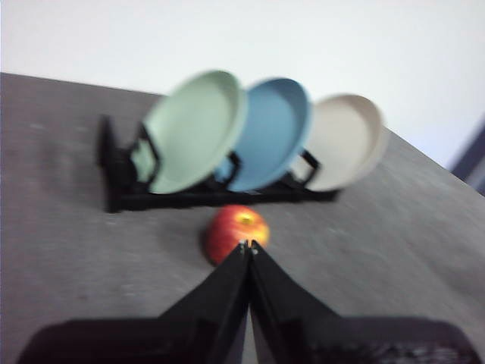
To line the gripper up with the apple at pixel [236, 223], it needs to move 1.3 cm left.
Depth-wise, along the approach, the pale green plate at pixel [194, 125] lies in front of the fingers by 38.5 cm.
Projected onto the approach axis, the distance from the fingertips to the apple at pixel [236, 223] comes to 24.6 cm.
Taken left-right from the claw, the pale green plate at pixel [194, 125] is located 7.8 cm left.
